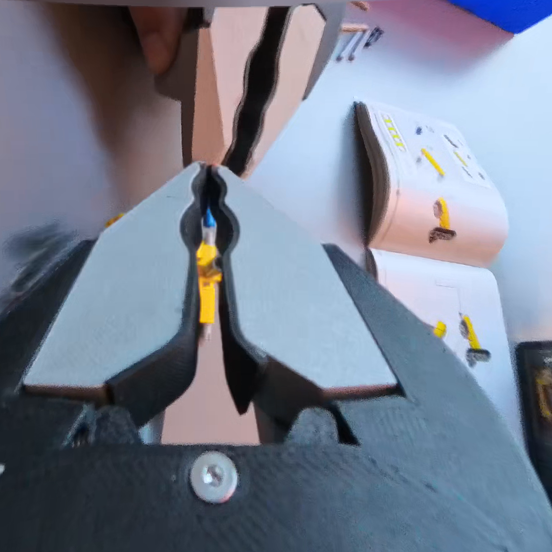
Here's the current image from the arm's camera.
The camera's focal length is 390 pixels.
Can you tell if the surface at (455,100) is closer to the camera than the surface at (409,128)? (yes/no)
No

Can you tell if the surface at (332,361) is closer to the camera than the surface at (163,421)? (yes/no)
Yes

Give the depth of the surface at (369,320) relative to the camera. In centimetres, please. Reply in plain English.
Its depth is about 8.3 centimetres.

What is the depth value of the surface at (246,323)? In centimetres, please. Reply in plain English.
Depth: 7.8 centimetres.

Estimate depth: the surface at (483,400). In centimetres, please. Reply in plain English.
Approximately 7.4 centimetres.

